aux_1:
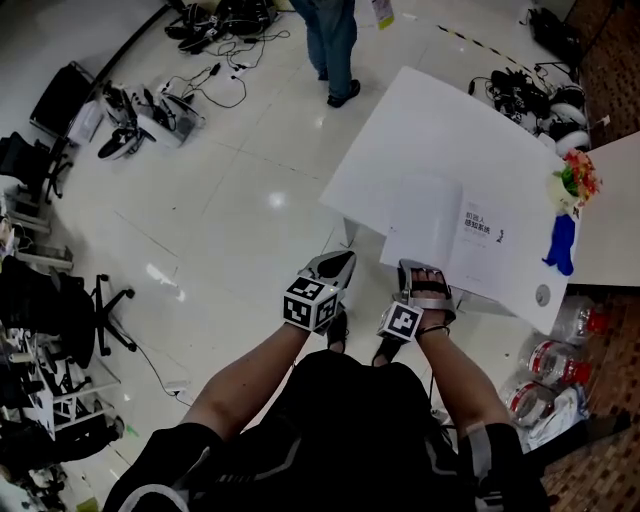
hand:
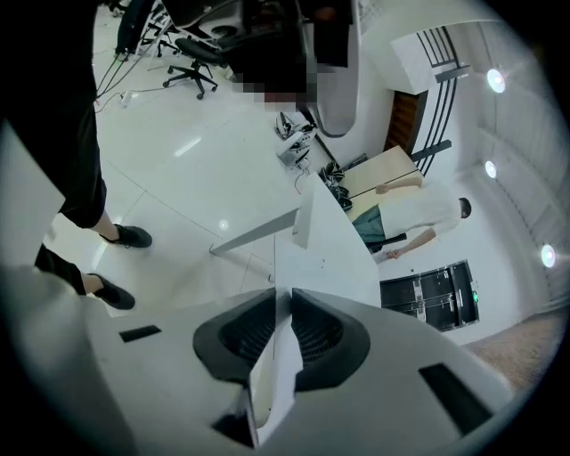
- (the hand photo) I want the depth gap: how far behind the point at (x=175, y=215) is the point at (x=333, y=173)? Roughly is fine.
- About 2.1 meters
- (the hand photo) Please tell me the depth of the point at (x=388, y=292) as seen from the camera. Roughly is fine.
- About 3.6 meters
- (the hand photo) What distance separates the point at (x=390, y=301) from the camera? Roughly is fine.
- About 3.4 meters
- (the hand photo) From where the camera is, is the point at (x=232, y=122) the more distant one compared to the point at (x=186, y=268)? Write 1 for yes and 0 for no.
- 1
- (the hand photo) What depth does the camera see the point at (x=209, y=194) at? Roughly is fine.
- About 0.9 meters
